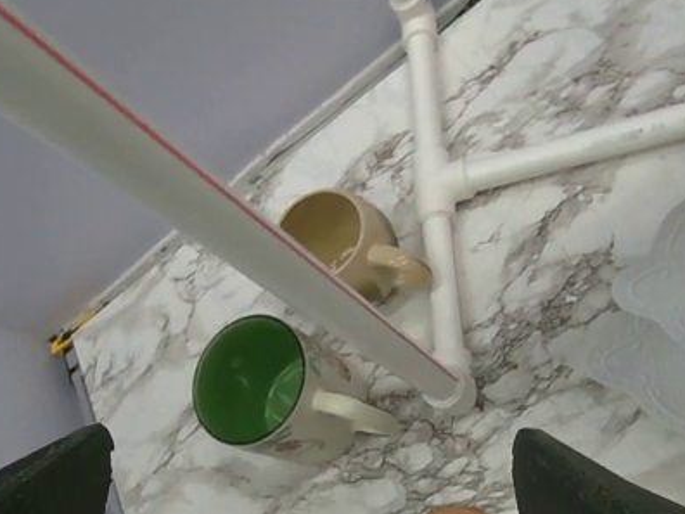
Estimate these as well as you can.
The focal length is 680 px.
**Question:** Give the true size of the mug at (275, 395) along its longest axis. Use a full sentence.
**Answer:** From one end to the other, the mug at (275, 395) is roughly 14.1 centimeters.

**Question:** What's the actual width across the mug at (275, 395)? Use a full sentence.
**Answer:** The span of the mug at (275, 395) from edge to edge is 9.2 centimeters.

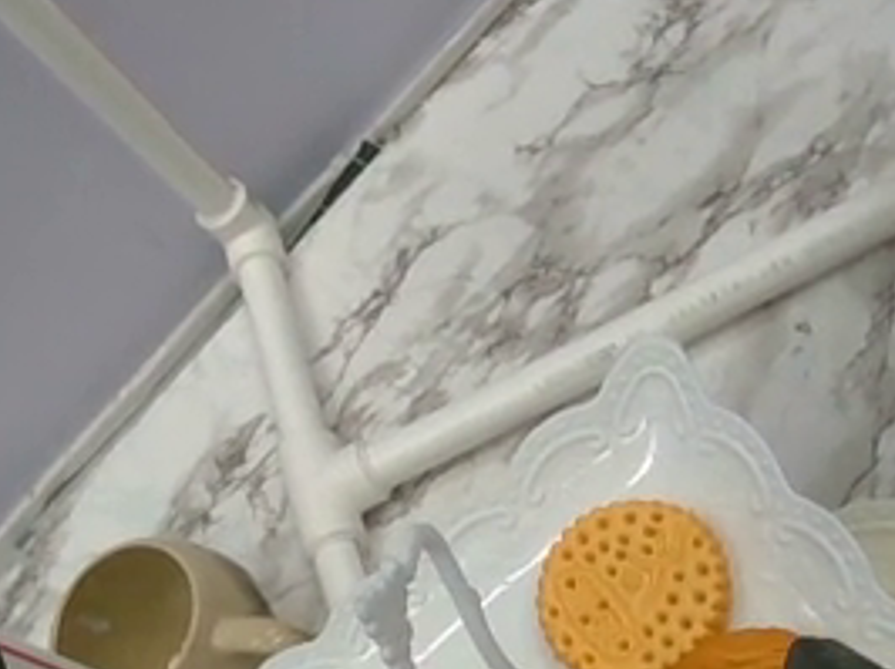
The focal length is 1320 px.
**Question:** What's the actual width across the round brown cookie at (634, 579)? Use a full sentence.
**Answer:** The span of the round brown cookie at (634, 579) from edge to edge is 4.8 centimeters.

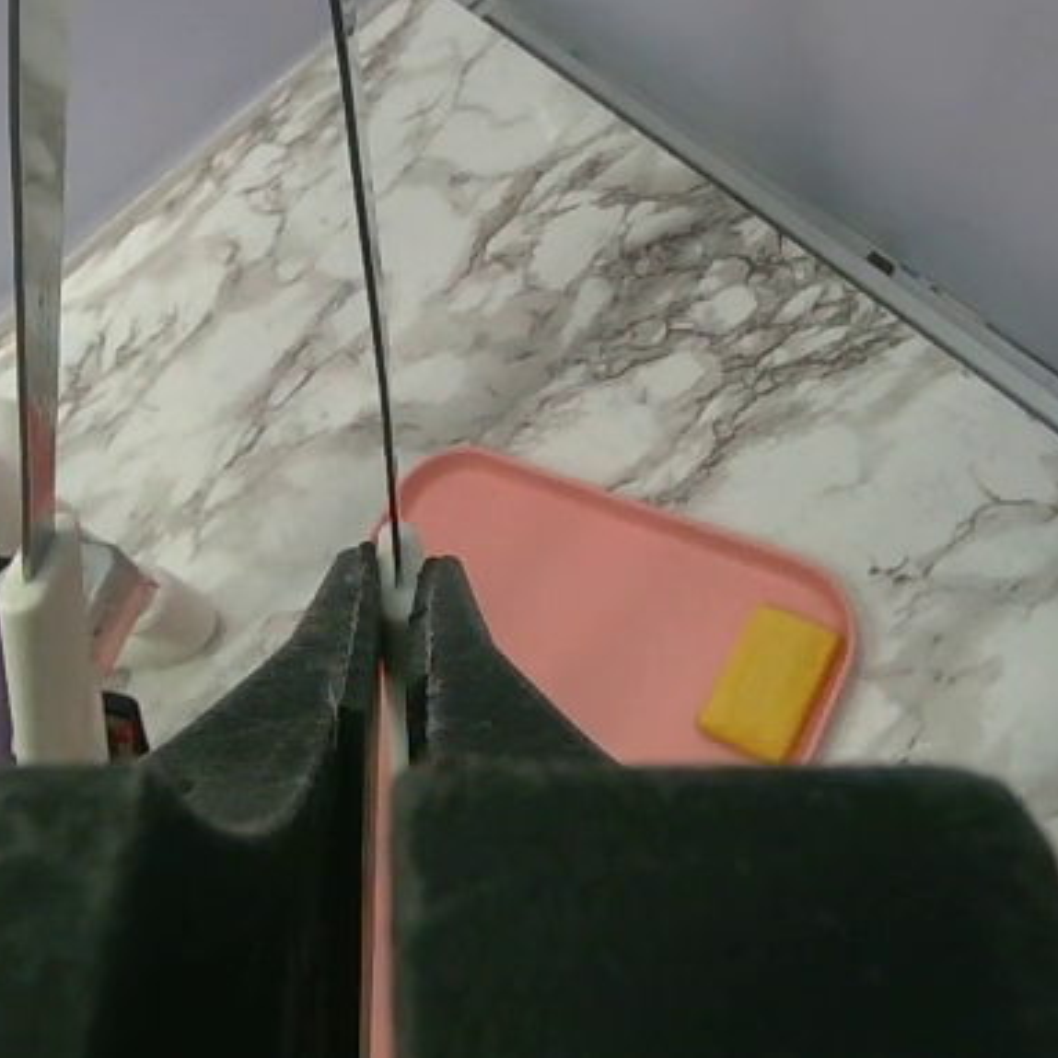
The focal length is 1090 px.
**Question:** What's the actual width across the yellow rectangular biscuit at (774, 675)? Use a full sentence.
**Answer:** The span of the yellow rectangular biscuit at (774, 675) from edge to edge is 3.4 centimeters.

